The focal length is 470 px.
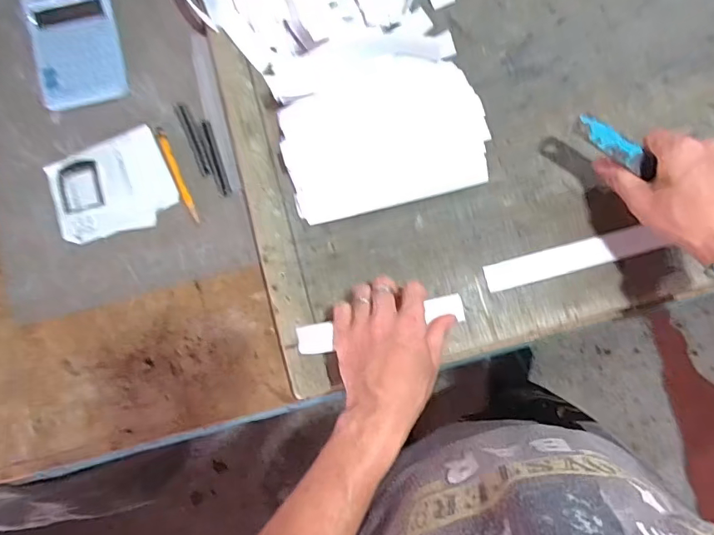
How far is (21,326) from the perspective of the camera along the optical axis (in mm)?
516

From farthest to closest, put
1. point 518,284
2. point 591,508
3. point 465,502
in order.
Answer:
1. point 518,284
2. point 465,502
3. point 591,508

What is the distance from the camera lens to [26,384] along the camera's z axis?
0.513 m

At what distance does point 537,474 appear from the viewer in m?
0.279

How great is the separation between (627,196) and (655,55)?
0.642 ft

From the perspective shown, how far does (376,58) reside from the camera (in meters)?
0.499

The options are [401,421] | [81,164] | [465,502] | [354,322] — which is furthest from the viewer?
[81,164]

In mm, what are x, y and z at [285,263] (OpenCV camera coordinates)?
(-74, -4, 490)

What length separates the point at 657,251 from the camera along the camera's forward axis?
46.1cm

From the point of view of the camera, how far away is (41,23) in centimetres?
54.0

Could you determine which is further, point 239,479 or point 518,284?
point 239,479

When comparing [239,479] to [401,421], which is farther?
[239,479]

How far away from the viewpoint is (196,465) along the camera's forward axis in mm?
1279

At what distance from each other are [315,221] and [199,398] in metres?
0.226

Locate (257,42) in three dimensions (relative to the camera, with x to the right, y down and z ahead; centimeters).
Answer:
(-10.8, -24.4, 51.3)

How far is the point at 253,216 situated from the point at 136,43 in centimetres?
26.1

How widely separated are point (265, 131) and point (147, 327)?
0.249 metres

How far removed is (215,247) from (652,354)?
3.949 feet

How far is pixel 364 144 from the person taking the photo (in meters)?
0.491

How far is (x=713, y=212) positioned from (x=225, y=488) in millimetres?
1268

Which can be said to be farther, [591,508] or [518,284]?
[518,284]

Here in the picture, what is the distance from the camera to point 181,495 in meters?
1.236

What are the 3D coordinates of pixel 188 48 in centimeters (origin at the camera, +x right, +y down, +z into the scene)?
(-19.3, -25.1, 54.3)
